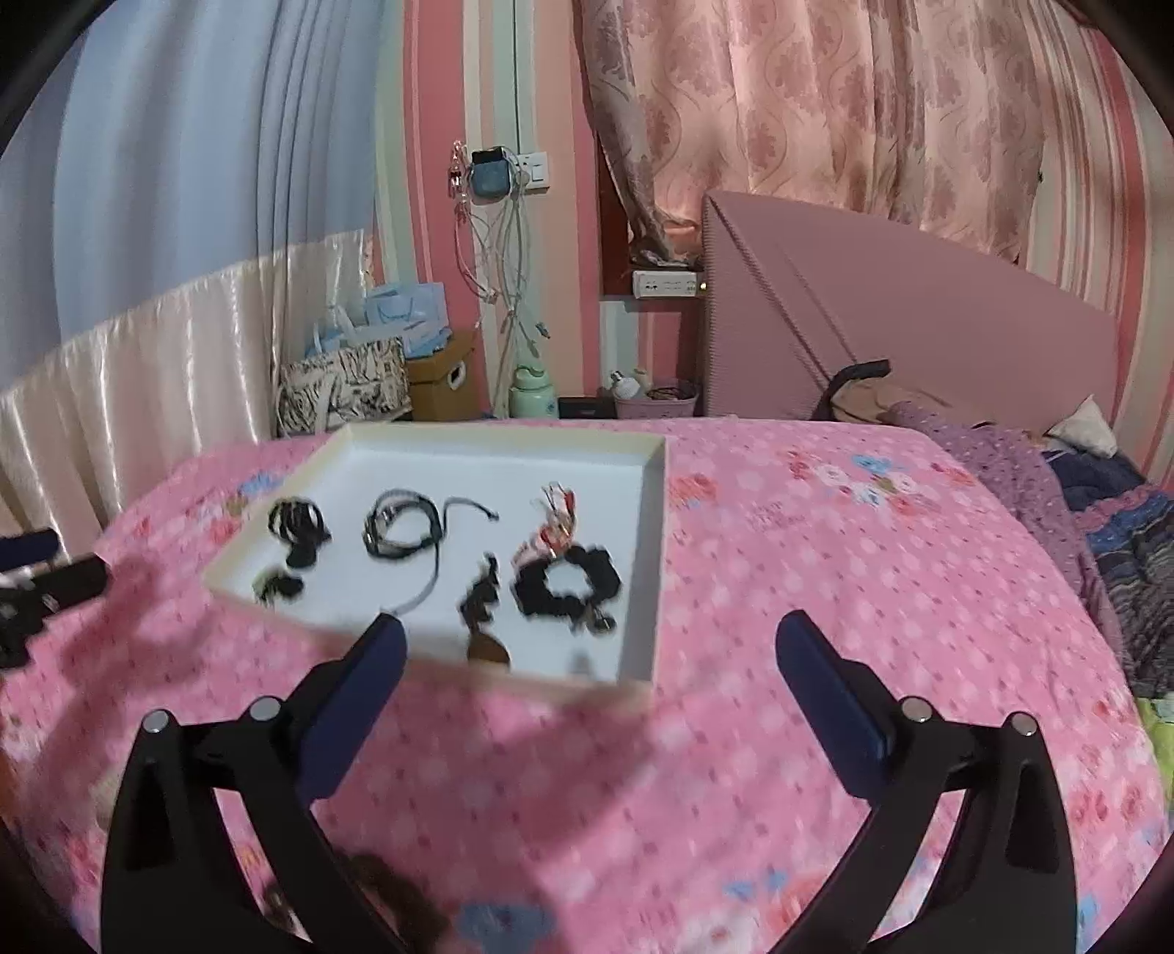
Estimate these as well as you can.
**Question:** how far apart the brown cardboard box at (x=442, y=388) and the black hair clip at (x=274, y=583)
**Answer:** Roughly 68.4 centimeters

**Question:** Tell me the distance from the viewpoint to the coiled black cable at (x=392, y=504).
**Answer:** Roughly 36.6 centimeters

